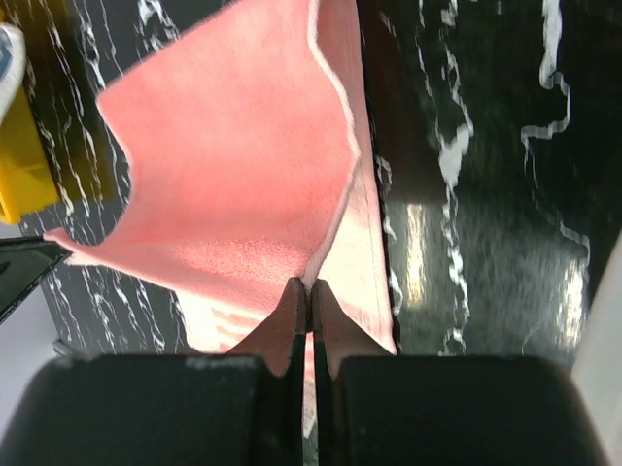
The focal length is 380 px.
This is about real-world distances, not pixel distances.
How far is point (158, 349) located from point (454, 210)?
40.3cm

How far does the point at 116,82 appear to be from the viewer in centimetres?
32.6

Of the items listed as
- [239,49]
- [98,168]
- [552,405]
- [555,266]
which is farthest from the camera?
[98,168]

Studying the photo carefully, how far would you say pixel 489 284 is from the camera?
0.191m

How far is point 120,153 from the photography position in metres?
0.361

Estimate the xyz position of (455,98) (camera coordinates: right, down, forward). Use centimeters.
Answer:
(6.4, -6.3, 17.2)

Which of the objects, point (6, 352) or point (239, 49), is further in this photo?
point (6, 352)

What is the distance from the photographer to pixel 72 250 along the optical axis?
0.272m

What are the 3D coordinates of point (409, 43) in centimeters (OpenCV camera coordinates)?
(4.4, -9.1, 17.6)

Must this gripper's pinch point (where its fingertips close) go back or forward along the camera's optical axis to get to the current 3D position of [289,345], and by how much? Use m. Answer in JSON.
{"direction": "back", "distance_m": 0.067}

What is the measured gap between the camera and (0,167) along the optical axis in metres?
0.424

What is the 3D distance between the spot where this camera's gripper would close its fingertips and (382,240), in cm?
8.4

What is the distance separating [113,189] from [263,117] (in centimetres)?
25.5

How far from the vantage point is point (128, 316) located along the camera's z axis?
0.479 metres

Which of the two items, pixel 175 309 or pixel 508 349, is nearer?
pixel 508 349

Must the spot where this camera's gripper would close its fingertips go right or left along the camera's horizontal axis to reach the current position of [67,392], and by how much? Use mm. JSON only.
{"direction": "left", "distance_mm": 19}

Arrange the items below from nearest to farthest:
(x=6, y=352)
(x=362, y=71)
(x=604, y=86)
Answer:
(x=604, y=86) < (x=362, y=71) < (x=6, y=352)

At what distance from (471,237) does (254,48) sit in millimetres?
158

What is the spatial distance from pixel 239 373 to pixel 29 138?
0.551m

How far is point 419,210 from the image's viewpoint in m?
0.201

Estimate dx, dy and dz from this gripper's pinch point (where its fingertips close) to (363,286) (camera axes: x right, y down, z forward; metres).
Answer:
(0.032, 0.012, 0.089)

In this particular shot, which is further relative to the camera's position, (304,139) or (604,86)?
(304,139)

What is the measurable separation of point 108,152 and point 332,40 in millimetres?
291

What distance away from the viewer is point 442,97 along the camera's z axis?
0.576 ft

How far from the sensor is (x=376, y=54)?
0.187 meters

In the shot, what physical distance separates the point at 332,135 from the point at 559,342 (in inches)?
5.79

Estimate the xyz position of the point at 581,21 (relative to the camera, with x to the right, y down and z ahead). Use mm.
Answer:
(98, -79, 139)
